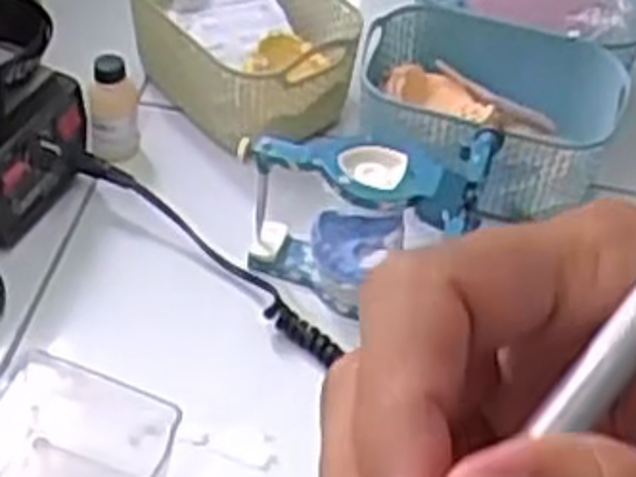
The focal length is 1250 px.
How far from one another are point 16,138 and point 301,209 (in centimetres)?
17.8

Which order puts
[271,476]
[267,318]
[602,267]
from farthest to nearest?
1. [267,318]
2. [271,476]
3. [602,267]

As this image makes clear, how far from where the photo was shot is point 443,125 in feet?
2.582

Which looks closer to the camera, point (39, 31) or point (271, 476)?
point (271, 476)

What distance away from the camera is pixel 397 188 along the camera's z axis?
0.708 m

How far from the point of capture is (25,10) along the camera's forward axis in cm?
78.3

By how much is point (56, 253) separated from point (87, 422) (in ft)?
0.457

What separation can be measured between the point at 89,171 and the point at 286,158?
0.153m

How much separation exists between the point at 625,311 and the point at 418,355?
0.036 m

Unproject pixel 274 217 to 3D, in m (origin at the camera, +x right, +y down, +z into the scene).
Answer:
(-0.027, -0.013, 0.779)

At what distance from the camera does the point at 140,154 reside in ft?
2.846

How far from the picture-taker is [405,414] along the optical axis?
7.19 inches

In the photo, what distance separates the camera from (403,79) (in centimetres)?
86.4

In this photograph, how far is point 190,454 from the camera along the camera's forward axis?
2.240ft

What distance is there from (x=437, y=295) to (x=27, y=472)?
0.538 m

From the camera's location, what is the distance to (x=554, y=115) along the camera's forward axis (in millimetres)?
873

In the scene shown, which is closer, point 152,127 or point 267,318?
point 267,318

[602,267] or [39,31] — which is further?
[39,31]

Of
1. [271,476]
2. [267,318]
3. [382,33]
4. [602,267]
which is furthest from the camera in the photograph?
[382,33]

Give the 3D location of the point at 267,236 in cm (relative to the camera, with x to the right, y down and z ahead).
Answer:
(-3.2, -0.1, 78.7)

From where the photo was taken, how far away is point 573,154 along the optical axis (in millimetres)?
794

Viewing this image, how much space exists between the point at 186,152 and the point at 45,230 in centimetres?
13.2

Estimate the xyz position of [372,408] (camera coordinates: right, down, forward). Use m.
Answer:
(0.008, 0.025, 0.185)
